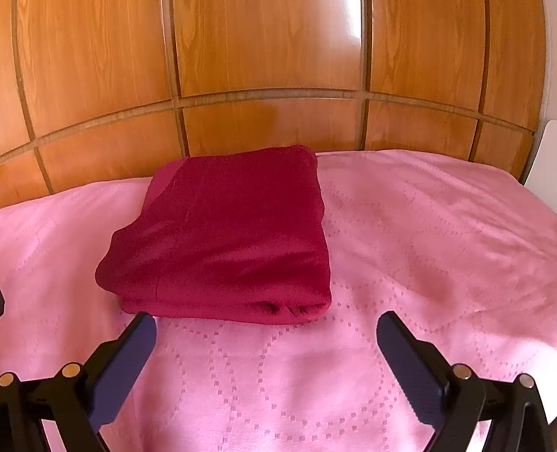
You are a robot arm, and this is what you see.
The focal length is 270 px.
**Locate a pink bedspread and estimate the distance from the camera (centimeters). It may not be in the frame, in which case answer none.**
x=419, y=254, 29.7 cm

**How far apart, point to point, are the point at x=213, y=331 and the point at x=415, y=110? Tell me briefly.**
About 63.7 cm, straight-line.

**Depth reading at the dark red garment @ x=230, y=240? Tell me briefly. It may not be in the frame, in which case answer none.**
23.8 cm or so.

